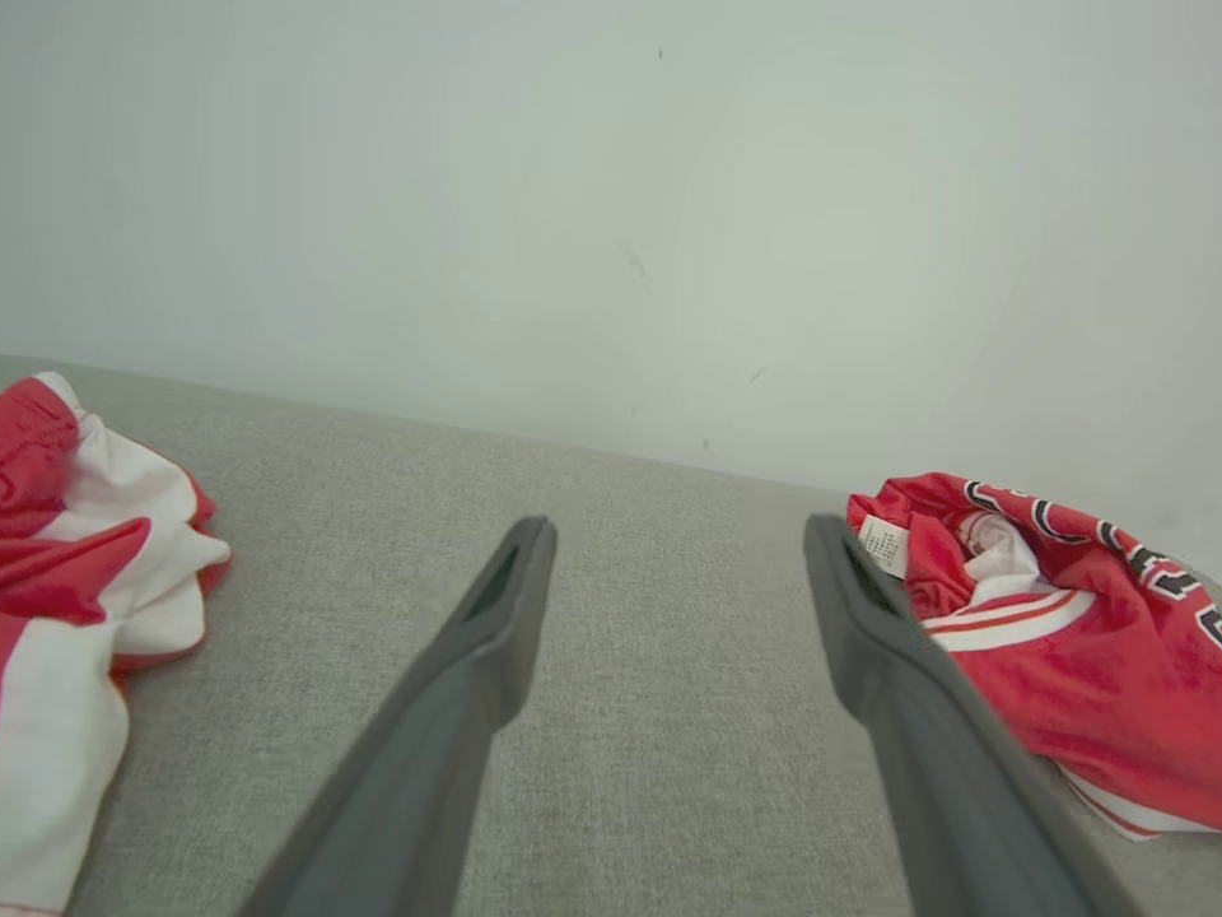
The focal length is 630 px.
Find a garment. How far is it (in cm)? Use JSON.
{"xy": [1203, 736], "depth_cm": 21.0}
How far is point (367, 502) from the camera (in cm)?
26.6
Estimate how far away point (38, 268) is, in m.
0.382
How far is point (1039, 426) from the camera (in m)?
0.669
